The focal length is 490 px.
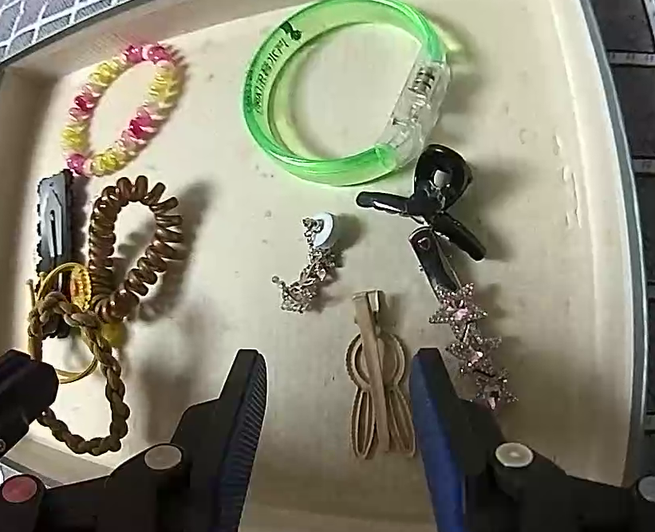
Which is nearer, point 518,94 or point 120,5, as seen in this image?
point 518,94

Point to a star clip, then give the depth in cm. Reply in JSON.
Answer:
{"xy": [472, 344], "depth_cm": 14.9}

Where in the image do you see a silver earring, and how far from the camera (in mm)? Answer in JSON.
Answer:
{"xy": [309, 272], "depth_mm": 168}

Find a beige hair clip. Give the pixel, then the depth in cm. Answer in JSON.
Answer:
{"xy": [378, 392], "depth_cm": 15.6}

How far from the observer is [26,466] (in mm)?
172

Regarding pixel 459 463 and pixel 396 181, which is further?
pixel 396 181

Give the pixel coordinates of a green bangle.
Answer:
(341,96)

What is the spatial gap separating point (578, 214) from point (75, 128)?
9.08 inches

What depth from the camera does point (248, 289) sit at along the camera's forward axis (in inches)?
6.98

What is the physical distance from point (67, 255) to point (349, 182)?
136mm

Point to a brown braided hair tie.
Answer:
[93, 399]

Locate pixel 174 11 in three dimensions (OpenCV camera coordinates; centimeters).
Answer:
(-7.1, -11.5, 19.4)

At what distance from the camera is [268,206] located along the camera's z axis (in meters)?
0.18

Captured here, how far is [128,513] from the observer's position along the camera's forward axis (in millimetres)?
66

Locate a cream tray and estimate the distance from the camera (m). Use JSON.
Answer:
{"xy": [556, 57], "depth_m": 0.153}

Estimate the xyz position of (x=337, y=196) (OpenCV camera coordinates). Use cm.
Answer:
(0.4, -2.4, 17.1)

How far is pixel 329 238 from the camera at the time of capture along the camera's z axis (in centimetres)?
16.2

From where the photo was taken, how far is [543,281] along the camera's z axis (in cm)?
14.6

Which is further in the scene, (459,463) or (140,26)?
(140,26)

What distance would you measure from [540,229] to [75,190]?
0.677 ft

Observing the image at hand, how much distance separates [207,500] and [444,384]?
0.06 m

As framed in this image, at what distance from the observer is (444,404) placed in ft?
0.32

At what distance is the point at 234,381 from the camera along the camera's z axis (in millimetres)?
107
